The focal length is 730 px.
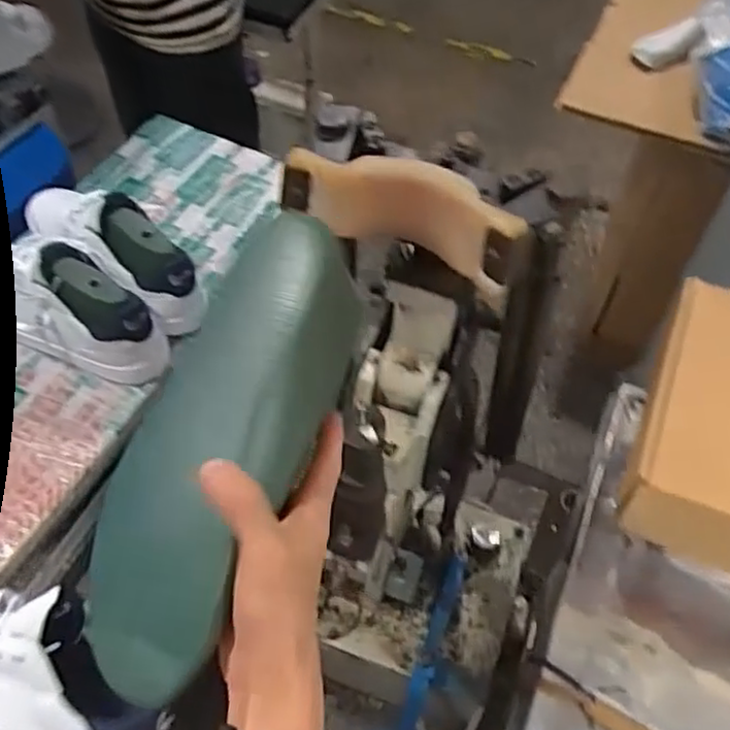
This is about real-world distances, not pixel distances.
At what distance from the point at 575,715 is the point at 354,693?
2.500 ft

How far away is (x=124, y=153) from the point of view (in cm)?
109.9

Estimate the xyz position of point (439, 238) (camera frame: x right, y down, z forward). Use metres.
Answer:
(0.059, -0.101, 0.582)

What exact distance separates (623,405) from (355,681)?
2.559 feet

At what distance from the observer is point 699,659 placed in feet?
2.604

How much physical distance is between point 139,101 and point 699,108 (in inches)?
40.64

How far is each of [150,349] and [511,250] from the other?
1.541 ft

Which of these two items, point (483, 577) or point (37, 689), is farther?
point (483, 577)

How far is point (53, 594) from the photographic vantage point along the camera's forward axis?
0.545 m

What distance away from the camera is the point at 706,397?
2.228 feet

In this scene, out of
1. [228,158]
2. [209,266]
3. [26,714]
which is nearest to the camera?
[26,714]

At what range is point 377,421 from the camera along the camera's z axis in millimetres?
626

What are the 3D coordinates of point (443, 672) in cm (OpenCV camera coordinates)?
(12.4, 48.5, 115.2)

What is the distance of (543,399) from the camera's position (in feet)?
5.752

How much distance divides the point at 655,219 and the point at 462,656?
3.294 feet

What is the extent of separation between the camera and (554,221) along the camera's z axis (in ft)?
1.911

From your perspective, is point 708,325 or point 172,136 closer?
point 708,325

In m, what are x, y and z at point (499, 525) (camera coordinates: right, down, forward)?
(0.237, 0.282, 1.287)

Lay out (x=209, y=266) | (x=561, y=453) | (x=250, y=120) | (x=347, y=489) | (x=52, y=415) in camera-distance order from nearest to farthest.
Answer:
1. (x=347, y=489)
2. (x=52, y=415)
3. (x=209, y=266)
4. (x=250, y=120)
5. (x=561, y=453)

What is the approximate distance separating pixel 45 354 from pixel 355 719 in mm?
904

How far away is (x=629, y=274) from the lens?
170.8cm

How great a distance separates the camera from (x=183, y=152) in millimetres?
1126
